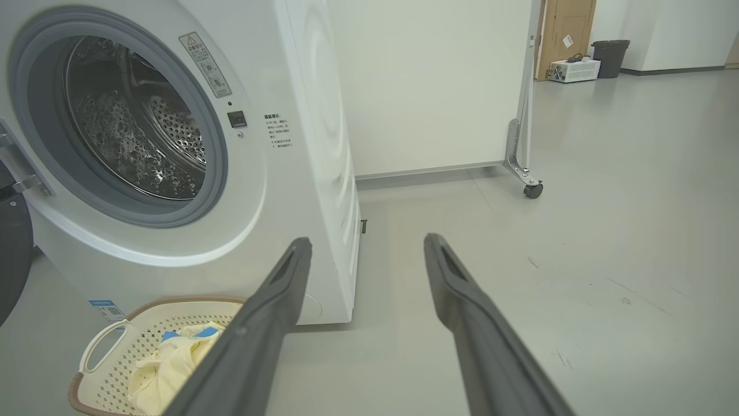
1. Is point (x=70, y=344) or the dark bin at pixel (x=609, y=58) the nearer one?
point (x=70, y=344)
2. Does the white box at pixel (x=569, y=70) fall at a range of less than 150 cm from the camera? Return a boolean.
false
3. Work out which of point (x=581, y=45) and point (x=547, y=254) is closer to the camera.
point (x=547, y=254)
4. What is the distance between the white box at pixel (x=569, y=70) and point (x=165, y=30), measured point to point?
about 299.1 cm
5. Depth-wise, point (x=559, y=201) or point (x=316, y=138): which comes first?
point (x=316, y=138)
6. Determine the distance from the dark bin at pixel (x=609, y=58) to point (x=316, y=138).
about 314.4 cm
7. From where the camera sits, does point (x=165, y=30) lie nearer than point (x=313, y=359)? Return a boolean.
true
